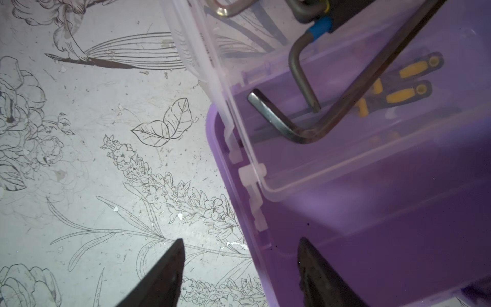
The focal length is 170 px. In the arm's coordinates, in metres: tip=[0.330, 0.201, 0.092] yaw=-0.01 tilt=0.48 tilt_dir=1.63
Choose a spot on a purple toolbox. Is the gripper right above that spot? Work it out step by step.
Purple toolbox: pixel (371, 212)
Going straight down, the gripper lands at: (245, 205)
Error right in the picture: about 0.126 m
Error up in the picture: about -0.005 m
Picture right, in the arm's axes = (cos(yaw), sin(yaw)) = (cos(-0.01), sin(-0.01)) = (1.000, -0.010)
Picture up, in the arm's axes = (-sin(yaw), cos(yaw)) = (0.010, 1.000)
Move = error right * picture right + error up * picture up = 0.126 * (1.000, -0.010) + (-0.005) * (0.010, 1.000) = (0.126, -0.006) m
Goal = tip + move = (0.330, 0.201) + (0.126, -0.006) = (0.456, 0.195) m
Length of the move = sqrt(0.126^2 + (-0.006)^2) = 0.126 m
Lined up (within 0.02 m)? 0.126 >= 0.02, so no
